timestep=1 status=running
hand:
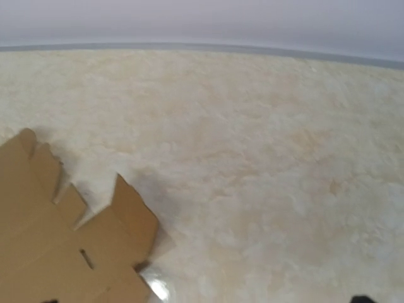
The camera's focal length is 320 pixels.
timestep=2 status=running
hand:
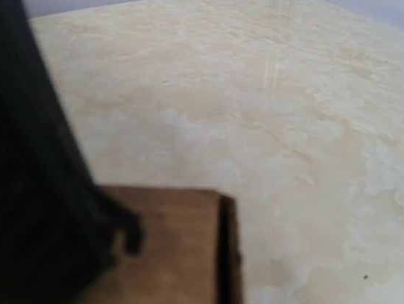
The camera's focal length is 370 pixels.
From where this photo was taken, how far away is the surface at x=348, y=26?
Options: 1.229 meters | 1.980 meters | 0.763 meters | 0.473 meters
0.473 meters
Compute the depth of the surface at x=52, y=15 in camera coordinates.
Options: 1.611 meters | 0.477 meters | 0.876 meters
0.477 meters
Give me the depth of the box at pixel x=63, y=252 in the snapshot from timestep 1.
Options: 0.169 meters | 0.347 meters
0.347 meters
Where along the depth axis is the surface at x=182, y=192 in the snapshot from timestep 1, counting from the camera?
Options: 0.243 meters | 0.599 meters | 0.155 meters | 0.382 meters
0.382 meters
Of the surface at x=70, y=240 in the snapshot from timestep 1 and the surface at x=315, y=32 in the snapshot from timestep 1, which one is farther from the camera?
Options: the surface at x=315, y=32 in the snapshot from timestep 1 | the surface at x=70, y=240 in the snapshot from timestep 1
the surface at x=315, y=32 in the snapshot from timestep 1
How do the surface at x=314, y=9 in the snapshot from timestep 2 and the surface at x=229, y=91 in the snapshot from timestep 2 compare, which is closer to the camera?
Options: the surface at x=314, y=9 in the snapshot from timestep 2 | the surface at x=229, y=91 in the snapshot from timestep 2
the surface at x=229, y=91 in the snapshot from timestep 2
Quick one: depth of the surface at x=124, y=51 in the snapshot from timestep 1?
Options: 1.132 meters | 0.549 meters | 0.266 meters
0.549 meters
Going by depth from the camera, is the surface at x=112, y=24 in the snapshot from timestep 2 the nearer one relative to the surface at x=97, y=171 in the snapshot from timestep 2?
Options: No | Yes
No
